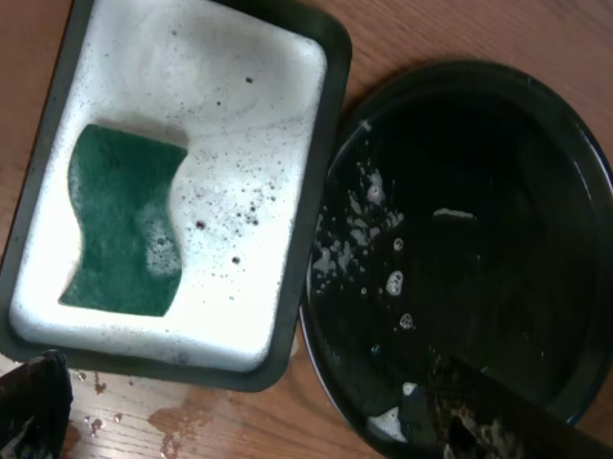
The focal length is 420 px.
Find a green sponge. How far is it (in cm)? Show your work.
Position in the image: (124, 218)
Edge pixels: (119, 311), (130, 134)
Size in pixels = √((130 − 119)² + (311 − 134)²) = 177 px
Physical size ≈ 11.2 cm
Distance = focal length × physical size / size in pixels = 420 × 11.2 / 177 = 26.6 cm
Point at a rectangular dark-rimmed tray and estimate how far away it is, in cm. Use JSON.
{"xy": [23, 224], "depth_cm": 26.1}
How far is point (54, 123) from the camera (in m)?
0.266
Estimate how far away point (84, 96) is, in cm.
27.5
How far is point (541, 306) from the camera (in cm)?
39.8
